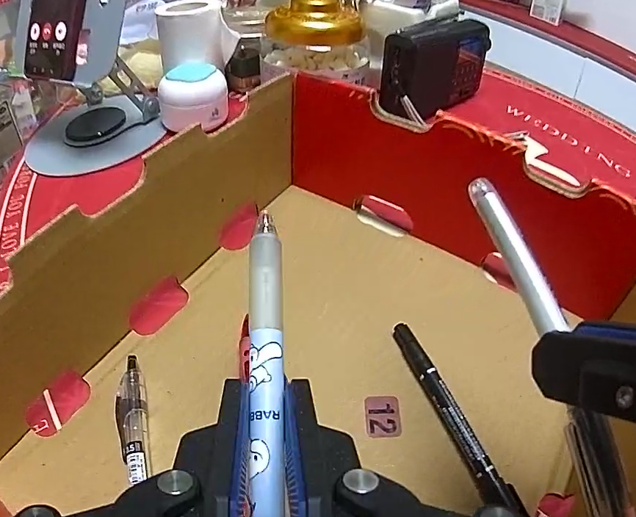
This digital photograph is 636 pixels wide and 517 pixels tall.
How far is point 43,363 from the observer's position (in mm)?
177

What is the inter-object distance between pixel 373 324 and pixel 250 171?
118 millimetres

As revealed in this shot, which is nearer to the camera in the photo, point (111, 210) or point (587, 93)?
point (111, 210)

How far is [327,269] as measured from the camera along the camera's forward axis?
26.8cm

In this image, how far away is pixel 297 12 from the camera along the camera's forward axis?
0.350 metres

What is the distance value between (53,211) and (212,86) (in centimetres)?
16.6

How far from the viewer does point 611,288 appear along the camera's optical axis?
22.6 cm

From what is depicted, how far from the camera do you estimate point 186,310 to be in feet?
0.786

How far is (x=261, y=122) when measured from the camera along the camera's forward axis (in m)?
0.262

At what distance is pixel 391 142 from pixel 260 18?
0.248m

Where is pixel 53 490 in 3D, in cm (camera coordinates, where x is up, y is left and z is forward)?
(-10.7, 11.9, 16.0)

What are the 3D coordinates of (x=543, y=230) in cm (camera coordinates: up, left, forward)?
(1.7, -13.0, 23.5)

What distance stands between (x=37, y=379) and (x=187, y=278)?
10.7 cm

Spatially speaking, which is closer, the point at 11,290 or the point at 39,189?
the point at 11,290

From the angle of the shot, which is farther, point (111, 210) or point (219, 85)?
point (219, 85)

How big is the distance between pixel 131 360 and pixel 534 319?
0.180m

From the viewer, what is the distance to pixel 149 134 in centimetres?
37.2

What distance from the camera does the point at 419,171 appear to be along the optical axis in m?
0.262

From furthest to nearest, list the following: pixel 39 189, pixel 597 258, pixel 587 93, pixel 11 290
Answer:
1. pixel 587 93
2. pixel 39 189
3. pixel 597 258
4. pixel 11 290

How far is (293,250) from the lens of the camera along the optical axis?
0.278m

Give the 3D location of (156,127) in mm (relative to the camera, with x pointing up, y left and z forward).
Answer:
(121, 145, 380)

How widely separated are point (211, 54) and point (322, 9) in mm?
113

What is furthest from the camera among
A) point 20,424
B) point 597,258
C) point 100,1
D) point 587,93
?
point 587,93
